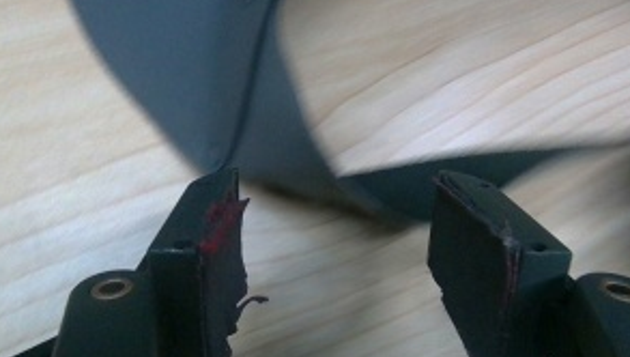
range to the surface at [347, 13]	0.169 m
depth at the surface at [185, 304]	0.072 m
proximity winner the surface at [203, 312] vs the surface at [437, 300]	the surface at [203, 312]
